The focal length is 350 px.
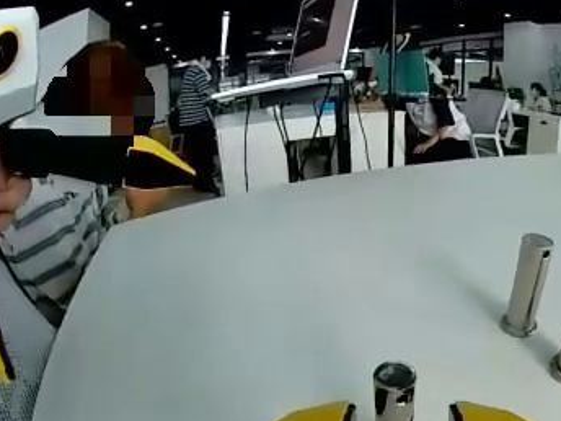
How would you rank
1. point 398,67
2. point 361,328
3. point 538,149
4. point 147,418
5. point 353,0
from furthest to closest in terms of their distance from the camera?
point 538,149, point 398,67, point 353,0, point 361,328, point 147,418

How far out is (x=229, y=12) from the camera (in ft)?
14.064

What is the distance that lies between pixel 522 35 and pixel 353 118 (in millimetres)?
4660

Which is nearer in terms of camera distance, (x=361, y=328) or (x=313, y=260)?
(x=361, y=328)

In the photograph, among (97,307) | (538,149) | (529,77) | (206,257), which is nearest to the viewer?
(97,307)

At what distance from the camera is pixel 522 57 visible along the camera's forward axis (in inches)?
166.11

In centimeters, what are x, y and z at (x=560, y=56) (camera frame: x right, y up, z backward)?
(401.7, 263.8, -364.1)

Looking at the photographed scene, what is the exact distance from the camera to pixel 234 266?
31.8 centimetres

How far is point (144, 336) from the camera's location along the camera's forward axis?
0.232 metres

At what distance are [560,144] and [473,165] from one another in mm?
2765

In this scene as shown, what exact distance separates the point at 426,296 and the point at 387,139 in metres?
1.676

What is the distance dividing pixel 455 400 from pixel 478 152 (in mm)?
2385

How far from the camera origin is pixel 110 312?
0.271 meters

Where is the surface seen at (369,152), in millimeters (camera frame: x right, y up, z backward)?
(515, 350, -1984)

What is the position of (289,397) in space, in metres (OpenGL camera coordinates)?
(0.000, -0.097, -0.164)

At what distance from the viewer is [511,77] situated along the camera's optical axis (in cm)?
446.2

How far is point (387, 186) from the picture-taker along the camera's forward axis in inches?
19.39

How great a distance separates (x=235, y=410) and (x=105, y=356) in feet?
0.396

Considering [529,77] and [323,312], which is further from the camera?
[529,77]

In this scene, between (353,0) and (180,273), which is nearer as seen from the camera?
(180,273)

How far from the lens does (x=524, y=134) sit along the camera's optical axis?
2.743 metres

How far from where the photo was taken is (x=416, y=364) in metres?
0.167

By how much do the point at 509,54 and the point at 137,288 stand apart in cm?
616.5
